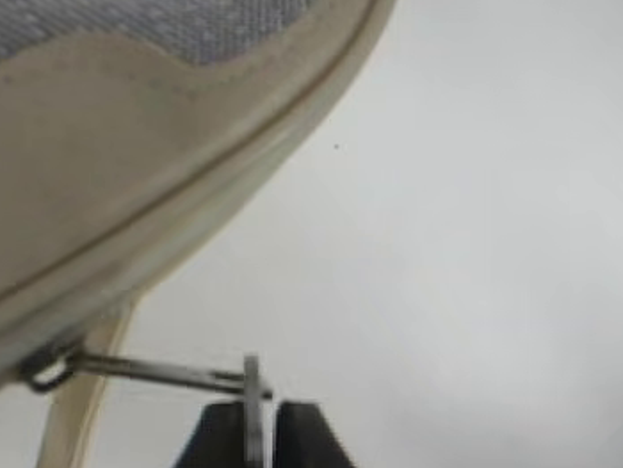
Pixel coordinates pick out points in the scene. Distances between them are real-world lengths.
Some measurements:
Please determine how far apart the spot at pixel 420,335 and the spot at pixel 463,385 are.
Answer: 2.4 centimetres
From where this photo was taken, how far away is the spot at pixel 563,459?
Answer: 32.1 centimetres
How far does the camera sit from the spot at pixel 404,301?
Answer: 30.2 centimetres
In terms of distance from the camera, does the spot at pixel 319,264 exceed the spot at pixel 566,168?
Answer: Nope
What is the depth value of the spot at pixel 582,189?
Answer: 34.2 centimetres
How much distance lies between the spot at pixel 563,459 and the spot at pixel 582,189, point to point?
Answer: 10.0 centimetres
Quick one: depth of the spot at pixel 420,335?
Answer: 30.3 centimetres
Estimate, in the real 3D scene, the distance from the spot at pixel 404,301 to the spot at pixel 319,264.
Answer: 3.4 centimetres
